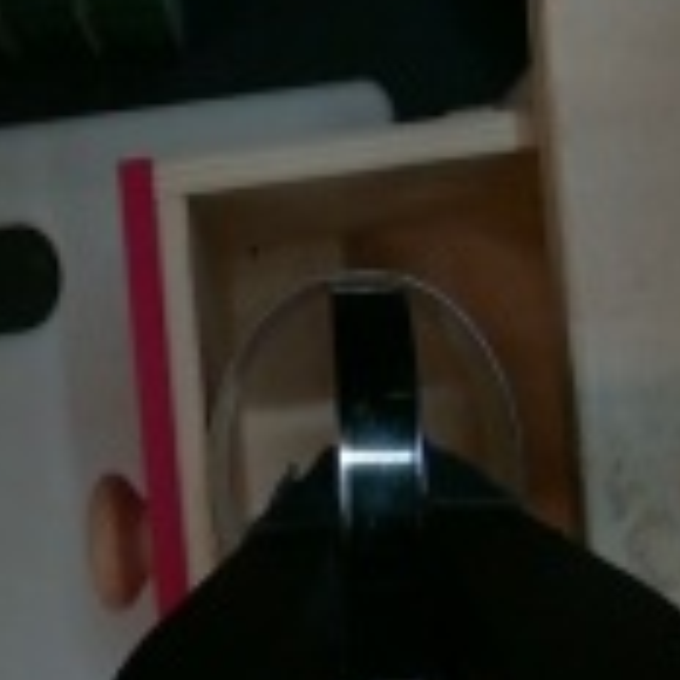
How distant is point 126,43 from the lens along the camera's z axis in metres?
0.265

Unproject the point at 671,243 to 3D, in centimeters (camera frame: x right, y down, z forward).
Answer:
(5.8, -1.3, 16.3)

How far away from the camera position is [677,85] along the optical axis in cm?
16.4

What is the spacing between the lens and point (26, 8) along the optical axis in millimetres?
241

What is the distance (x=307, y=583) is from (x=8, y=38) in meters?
0.196

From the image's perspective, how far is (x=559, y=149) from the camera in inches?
6.43

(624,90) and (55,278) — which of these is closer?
(624,90)

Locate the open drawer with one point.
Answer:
(243,255)

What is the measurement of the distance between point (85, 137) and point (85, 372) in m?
0.052

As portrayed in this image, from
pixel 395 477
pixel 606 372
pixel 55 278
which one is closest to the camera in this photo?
pixel 395 477

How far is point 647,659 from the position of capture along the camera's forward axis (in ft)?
0.264

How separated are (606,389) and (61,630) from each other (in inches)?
6.92

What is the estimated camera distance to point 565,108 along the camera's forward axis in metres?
0.163

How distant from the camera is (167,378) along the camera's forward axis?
178mm

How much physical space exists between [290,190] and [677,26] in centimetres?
7.6

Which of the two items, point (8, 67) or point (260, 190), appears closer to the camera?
point (260, 190)

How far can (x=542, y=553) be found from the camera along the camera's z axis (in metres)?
0.101

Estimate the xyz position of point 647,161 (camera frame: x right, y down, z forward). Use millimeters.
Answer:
(54, -24, 163)
